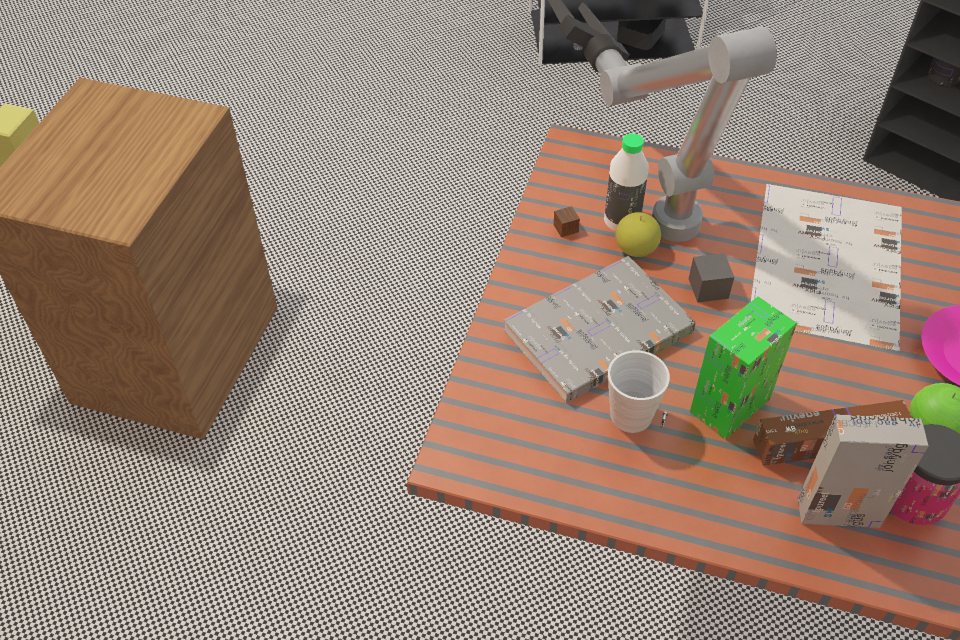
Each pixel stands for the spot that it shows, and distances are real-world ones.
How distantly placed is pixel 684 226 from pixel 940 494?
0.542 metres

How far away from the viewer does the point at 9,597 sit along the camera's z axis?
2.162m

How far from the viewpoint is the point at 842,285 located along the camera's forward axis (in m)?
1.539

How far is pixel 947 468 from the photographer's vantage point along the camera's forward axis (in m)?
1.215

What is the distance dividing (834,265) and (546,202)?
448 millimetres

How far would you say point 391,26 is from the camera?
3.433m

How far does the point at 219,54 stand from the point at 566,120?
114.4 centimetres

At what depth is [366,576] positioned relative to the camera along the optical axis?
2186 millimetres

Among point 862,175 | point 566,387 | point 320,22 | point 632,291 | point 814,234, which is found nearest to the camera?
point 566,387

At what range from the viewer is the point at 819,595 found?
4.056 ft

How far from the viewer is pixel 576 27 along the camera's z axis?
67.82 inches

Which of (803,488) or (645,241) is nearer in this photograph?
(803,488)

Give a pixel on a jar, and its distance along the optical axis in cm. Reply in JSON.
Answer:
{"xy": [932, 479], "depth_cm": 121.3}

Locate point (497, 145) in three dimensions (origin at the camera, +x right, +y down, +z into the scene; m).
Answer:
(0.051, -0.511, 3.053)

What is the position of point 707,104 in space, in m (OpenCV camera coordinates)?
(0.298, -0.282, 1.363)

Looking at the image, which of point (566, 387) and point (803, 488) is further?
point (566, 387)

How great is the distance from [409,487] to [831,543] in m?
0.527

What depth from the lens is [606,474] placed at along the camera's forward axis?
1.336m
